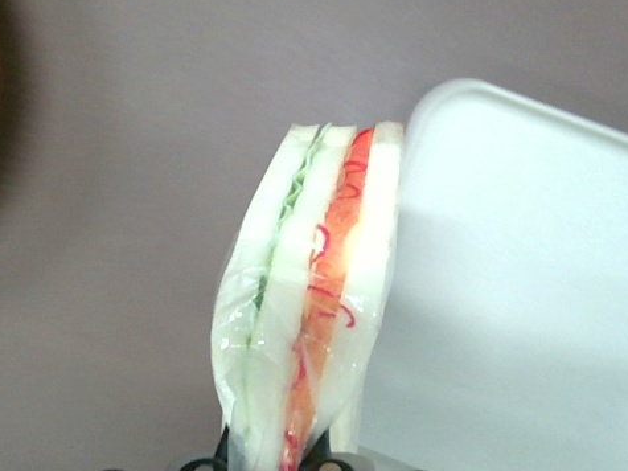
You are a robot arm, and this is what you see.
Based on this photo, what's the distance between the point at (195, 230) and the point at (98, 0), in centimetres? Around 16.5 centimeters.
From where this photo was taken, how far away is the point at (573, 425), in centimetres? Roughly 32.2 centimeters from the viewpoint.
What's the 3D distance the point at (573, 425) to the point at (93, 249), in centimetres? The distance is about 34.6 centimeters.
